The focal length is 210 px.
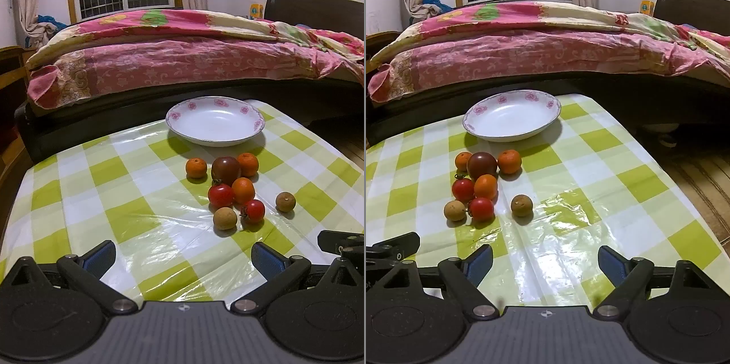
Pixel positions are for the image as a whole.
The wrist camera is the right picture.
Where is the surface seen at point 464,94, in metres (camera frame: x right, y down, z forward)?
(-0.180, -0.194, 0.410)

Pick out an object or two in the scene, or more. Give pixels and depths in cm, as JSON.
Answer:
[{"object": "pink quilt", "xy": [531, 53], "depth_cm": 40.1}, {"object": "dark red tomato", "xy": [482, 165], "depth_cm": 26.9}, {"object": "white plate", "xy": [477, 110], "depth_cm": 40.0}]

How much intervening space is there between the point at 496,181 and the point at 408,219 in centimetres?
13.4

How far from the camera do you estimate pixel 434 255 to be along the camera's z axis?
20.3 centimetres

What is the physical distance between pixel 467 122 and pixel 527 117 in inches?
4.53

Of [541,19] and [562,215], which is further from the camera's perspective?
[541,19]

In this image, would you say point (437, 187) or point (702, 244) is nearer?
point (702, 244)

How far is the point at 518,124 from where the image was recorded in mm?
382

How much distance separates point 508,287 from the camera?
0.18 meters

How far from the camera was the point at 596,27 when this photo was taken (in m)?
0.42

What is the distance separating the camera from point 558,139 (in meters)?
0.35

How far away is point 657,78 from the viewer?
489 mm

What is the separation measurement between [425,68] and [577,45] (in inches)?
13.43

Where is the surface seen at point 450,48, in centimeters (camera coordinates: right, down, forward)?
(-21.3, -29.8, 36.2)

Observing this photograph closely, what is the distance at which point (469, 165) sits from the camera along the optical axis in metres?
0.27

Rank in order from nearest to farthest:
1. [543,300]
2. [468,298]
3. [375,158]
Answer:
[468,298], [543,300], [375,158]

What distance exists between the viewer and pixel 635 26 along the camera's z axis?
1.504ft

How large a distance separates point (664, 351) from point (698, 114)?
2.733 feet
